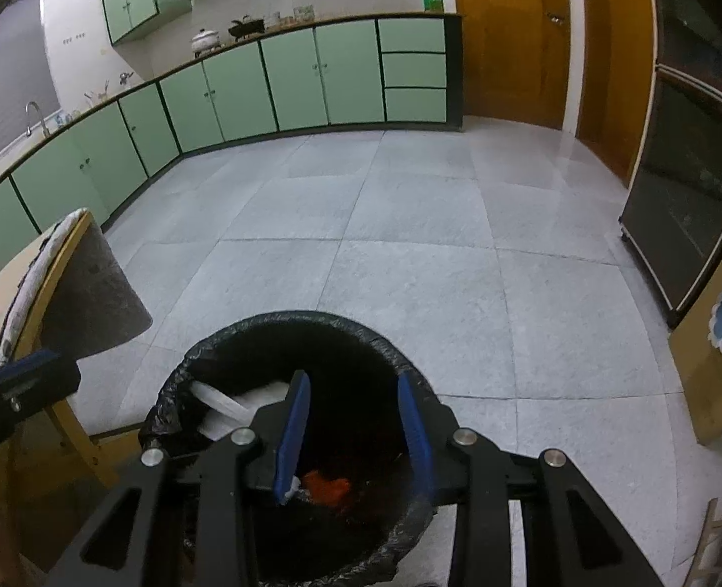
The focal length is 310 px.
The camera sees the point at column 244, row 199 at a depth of 1.278 metres.
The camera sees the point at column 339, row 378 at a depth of 0.389 metres.
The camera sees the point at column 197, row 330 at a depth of 0.772 metres.
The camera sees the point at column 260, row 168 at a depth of 1.535 metres.
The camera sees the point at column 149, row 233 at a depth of 1.243 metres.
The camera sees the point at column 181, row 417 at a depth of 0.307 metres.
